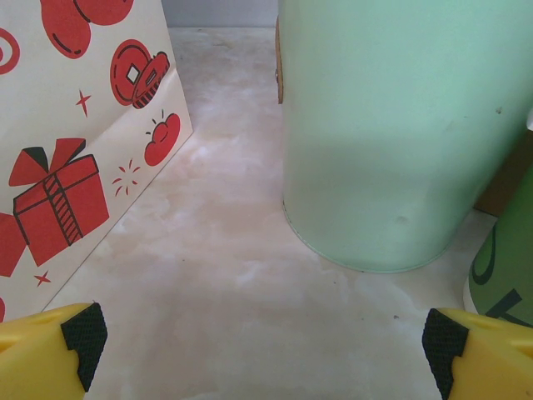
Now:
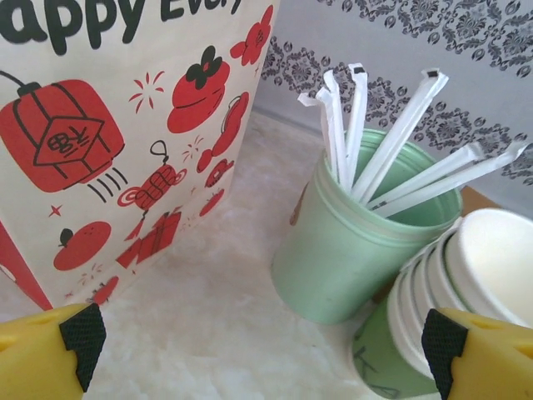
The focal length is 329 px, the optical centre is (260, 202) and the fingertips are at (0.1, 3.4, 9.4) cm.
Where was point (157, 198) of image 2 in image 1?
out of view
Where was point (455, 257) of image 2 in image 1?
out of view
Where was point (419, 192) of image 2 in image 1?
out of view
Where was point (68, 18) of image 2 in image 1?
out of view
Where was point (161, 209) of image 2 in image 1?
[11, 140]
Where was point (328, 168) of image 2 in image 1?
out of view
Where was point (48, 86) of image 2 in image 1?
out of view
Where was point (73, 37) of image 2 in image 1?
out of view
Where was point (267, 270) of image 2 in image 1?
[279, 212]
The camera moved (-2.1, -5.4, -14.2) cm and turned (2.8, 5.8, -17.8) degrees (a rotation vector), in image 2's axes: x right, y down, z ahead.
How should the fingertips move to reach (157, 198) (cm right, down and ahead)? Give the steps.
In image 1: out of view, so can't triangulate
Estimated depth ≈ 24.3 cm
Right of the camera = (x - centre x) * depth / focal length = (157 - 260) * 24.3 / 329 = -7.6 cm
Down from the camera = (y - centre y) * depth / focal length = (198 - 202) * 24.3 / 329 = -0.3 cm
From the fingertips = (right, down, depth) - fingertips = (-7.6, -0.3, 24.3) - (0.1, 3.4, 9.4) = (-7.7, -3.7, 14.9) cm
Between the fingers? no
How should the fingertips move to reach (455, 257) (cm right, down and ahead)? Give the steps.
In image 1: out of view, so can't triangulate
Estimated depth ≈ 18.1 cm
Right of the camera = (x - centre x) * depth / focal length = (455 - 260) * 18.1 / 329 = 10.7 cm
Down from the camera = (y - centre y) * depth / focal length = (257 - 202) * 18.1 / 329 = 3.0 cm
From the fingertips = (right, down, depth) - fingertips = (10.7, 3.0, 18.1) - (0.1, 3.4, 9.4) = (10.6, -0.4, 8.7) cm
Between the fingers? no
